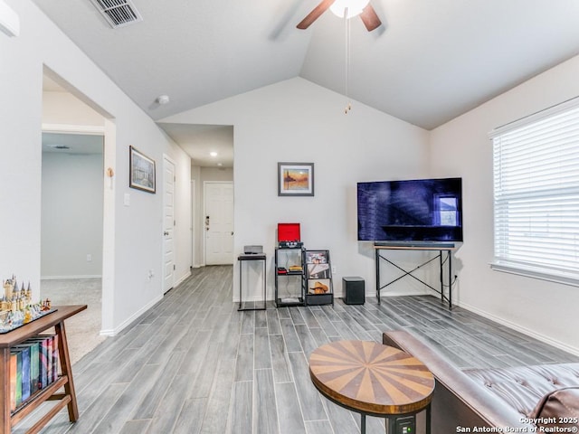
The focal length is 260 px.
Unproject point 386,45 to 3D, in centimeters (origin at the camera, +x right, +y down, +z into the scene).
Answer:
(104, -183, 278)

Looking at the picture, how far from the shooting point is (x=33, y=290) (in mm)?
1665

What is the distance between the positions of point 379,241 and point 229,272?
3430mm

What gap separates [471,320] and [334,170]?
2.53 metres

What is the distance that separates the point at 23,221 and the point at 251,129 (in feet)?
9.08

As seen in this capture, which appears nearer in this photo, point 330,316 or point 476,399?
point 476,399

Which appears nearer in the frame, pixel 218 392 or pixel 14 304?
pixel 14 304

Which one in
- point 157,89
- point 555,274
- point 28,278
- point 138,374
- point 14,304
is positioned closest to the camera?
point 14,304

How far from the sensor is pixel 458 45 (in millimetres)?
2461

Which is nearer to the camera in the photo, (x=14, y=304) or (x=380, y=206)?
(x=14, y=304)

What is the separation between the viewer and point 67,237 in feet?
16.8

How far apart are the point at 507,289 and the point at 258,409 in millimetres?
2841

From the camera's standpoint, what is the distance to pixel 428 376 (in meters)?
0.91

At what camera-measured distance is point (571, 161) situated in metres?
2.25

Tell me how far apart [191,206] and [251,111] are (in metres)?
3.21

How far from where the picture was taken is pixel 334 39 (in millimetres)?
2945

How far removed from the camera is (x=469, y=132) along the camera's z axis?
3314mm

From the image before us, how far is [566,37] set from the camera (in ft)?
6.75

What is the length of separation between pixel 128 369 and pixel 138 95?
279cm

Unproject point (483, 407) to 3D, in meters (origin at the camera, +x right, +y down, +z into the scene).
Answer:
(0.55, 0.54, 0.73)

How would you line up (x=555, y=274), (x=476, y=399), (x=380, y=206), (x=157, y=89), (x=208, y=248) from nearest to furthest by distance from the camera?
(x=476, y=399)
(x=555, y=274)
(x=157, y=89)
(x=380, y=206)
(x=208, y=248)

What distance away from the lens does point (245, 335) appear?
8.59 ft

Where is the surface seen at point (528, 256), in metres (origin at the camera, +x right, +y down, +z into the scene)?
(2.41, 0.40, 2.62)
